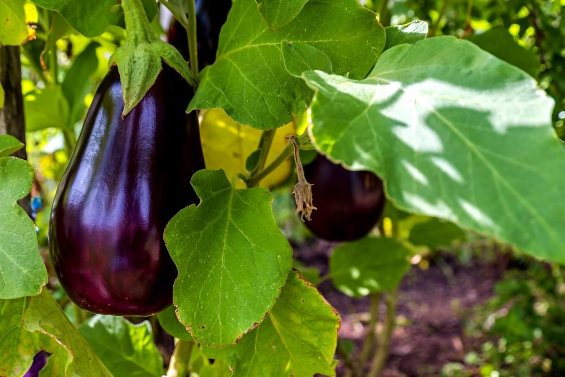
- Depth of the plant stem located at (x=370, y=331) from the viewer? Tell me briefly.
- The plant stem located at (x=370, y=331) sits about 104.4 centimetres away.
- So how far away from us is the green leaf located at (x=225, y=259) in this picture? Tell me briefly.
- It's roughly 49.4 centimetres from the lens.
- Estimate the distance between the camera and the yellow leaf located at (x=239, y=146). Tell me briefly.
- Estimated at 70.4 centimetres.
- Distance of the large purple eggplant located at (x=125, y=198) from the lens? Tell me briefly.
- Its depth is about 49.3 centimetres.
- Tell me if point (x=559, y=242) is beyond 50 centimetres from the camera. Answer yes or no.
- no
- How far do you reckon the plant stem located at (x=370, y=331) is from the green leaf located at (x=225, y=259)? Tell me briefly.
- About 58.5 centimetres apart.
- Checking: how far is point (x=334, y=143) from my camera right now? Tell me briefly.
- Point (x=334, y=143) sits about 41.0 centimetres away.
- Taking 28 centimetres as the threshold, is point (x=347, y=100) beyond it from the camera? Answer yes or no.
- yes
